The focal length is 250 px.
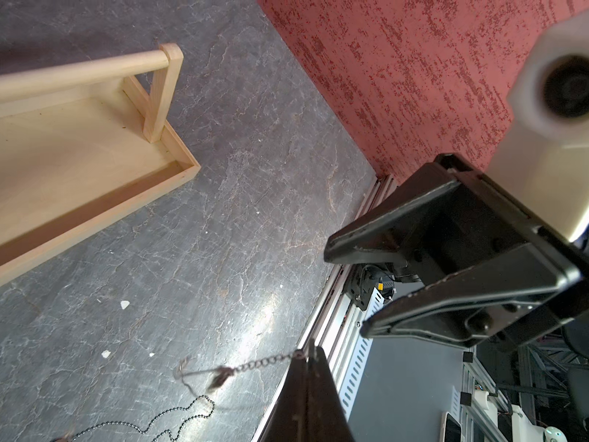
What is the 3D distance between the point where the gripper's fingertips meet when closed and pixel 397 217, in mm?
80

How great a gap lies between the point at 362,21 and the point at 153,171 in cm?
55.2

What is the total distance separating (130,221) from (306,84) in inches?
19.57

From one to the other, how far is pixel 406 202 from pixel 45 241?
0.352 m

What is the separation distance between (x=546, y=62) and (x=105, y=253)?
38.8cm

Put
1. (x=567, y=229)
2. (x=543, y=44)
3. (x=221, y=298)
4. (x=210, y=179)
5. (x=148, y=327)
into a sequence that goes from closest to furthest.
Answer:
(x=543, y=44) → (x=567, y=229) → (x=148, y=327) → (x=221, y=298) → (x=210, y=179)

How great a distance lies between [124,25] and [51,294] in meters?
0.367

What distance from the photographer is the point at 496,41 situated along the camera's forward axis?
1.533ft

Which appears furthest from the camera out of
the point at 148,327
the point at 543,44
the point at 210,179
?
the point at 210,179

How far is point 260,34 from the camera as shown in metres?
0.570

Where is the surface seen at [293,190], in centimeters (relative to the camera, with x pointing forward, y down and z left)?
(50.4, -5.8, 0.1)

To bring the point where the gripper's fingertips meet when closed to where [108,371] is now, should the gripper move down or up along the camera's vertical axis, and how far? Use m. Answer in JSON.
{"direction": "down", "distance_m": 0.100}

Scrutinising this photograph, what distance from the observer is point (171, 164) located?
1.221 ft

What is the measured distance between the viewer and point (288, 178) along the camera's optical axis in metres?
0.504

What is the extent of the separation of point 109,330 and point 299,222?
0.317 m

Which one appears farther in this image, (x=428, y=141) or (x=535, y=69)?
(x=428, y=141)

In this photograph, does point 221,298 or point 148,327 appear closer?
point 148,327

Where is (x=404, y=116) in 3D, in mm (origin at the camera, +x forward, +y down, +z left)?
(637, -258, -292)

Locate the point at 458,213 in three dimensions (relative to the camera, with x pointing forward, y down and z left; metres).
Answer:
(0.136, -0.004, -0.094)

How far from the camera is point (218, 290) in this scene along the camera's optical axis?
14.46 inches

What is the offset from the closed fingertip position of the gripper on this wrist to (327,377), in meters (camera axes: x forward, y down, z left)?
(-0.018, -0.004, -0.005)

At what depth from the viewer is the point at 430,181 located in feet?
0.446

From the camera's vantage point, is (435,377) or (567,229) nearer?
(567,229)

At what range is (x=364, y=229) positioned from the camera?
0.128 meters

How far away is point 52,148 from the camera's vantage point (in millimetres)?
298

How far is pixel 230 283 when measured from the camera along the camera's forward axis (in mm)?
381

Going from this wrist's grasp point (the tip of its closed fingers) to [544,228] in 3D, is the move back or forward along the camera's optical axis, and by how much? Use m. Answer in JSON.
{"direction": "forward", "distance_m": 0.020}
